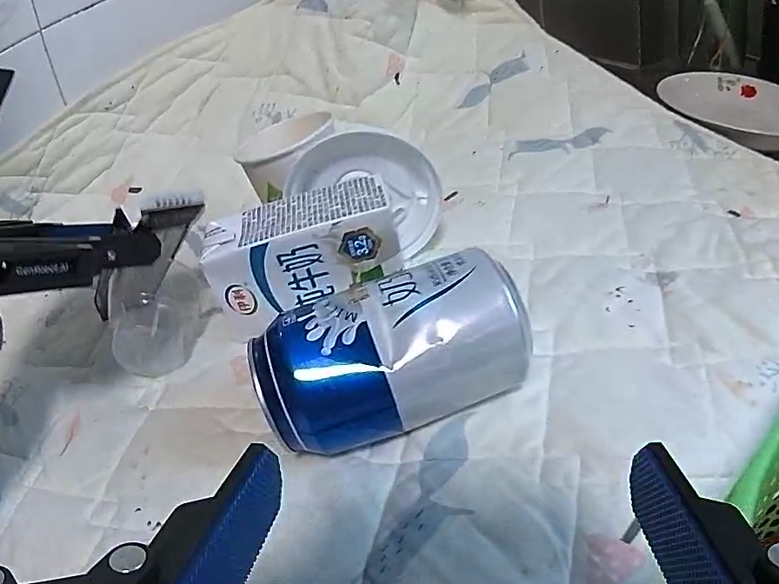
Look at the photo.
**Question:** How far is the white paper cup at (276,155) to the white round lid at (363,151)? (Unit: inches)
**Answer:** 2.1

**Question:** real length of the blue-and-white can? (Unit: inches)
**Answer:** 4.4

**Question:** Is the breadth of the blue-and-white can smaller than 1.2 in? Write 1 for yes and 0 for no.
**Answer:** 0

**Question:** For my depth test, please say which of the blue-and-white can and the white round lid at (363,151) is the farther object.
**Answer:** white round lid

